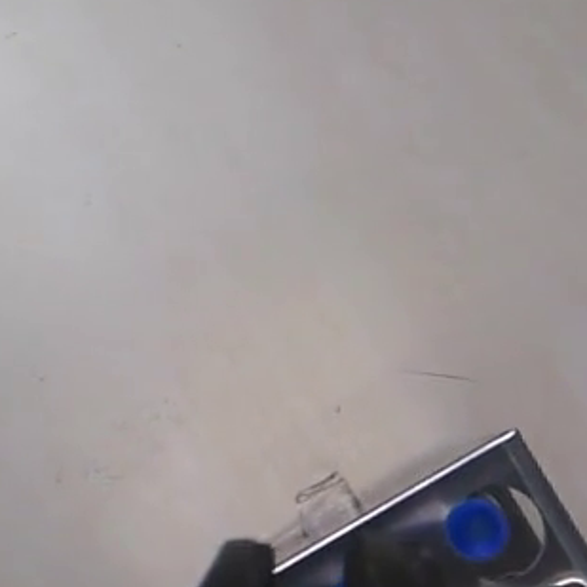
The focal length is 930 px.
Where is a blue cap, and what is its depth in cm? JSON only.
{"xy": [475, 525], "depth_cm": 18.2}
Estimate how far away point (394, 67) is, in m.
0.331
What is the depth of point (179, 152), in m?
0.325
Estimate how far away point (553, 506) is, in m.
0.217
